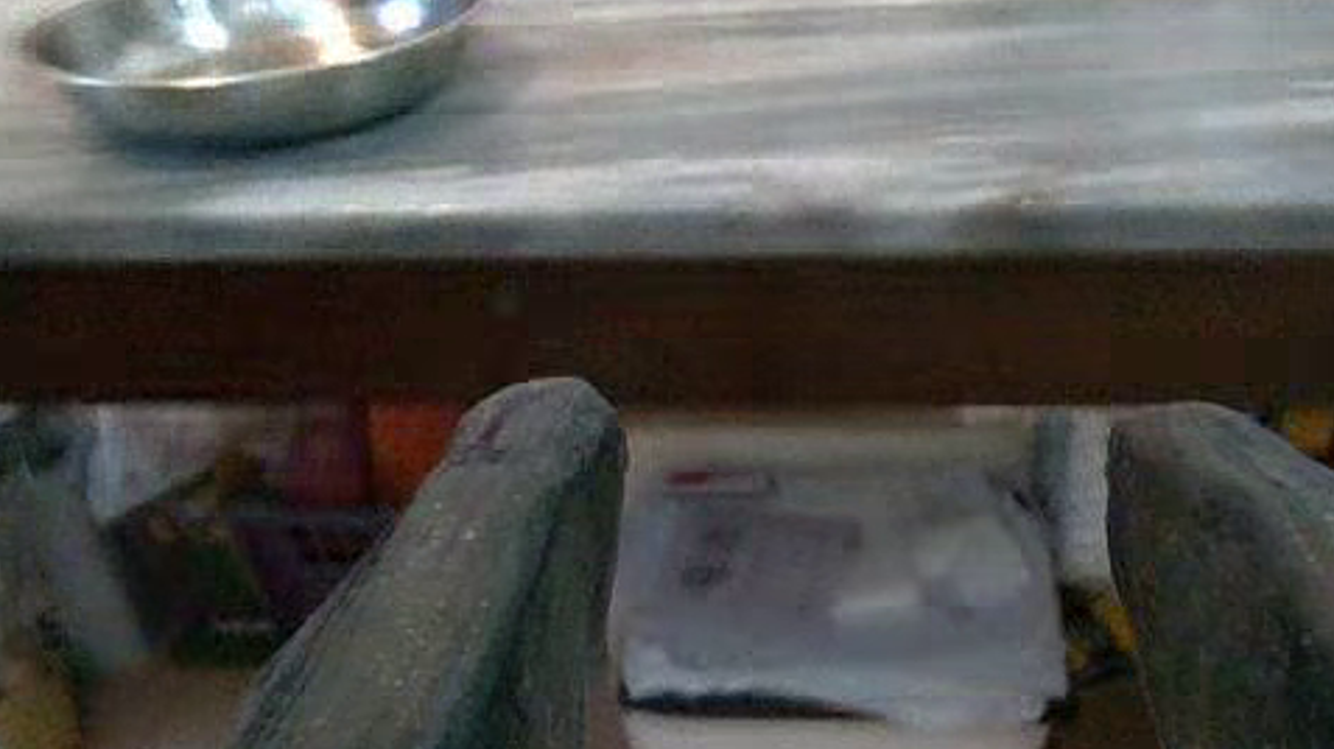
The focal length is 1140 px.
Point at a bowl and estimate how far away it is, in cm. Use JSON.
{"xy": [255, 37], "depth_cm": 43.0}
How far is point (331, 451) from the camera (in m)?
0.99
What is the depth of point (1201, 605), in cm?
8.3
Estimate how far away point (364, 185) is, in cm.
34.0
